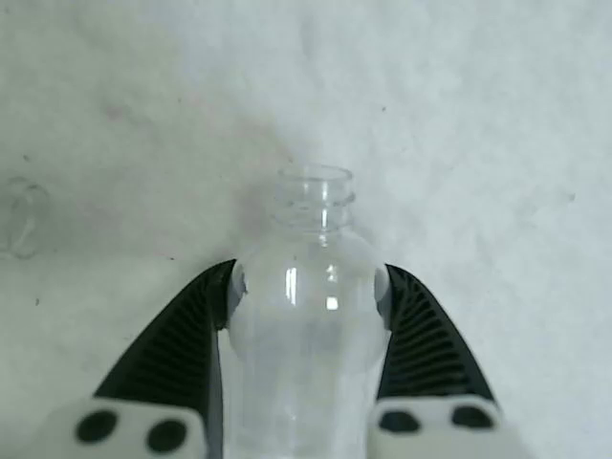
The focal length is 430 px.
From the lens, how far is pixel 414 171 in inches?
6.05

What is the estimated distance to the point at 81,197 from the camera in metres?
0.142

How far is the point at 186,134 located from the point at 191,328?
0.065 metres

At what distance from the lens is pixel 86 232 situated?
14.5 centimetres

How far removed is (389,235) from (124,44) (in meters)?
0.107

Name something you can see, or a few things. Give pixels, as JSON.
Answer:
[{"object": "clear bottle", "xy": [306, 335]}]

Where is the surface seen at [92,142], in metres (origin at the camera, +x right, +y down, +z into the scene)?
(-0.071, -0.028, 0.137)

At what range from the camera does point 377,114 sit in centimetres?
14.6

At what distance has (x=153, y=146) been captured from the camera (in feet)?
0.458

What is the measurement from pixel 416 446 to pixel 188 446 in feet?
0.123

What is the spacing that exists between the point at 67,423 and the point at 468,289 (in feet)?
0.461

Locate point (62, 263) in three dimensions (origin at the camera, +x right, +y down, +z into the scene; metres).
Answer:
(-0.086, 0.012, 0.148)

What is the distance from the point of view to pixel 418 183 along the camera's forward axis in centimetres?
15.5

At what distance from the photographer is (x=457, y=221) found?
16.1cm

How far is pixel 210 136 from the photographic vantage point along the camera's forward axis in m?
0.141
